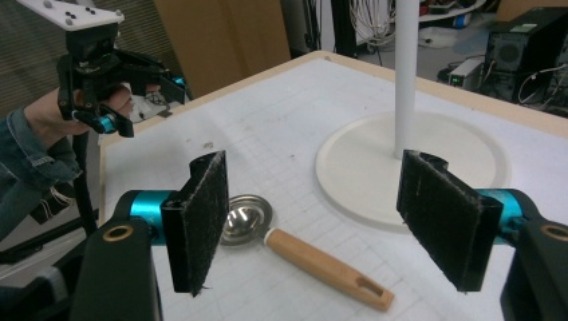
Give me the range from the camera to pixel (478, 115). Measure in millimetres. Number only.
390
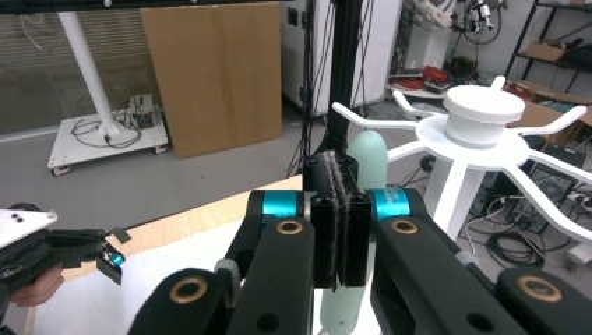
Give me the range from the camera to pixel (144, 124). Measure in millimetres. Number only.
2105
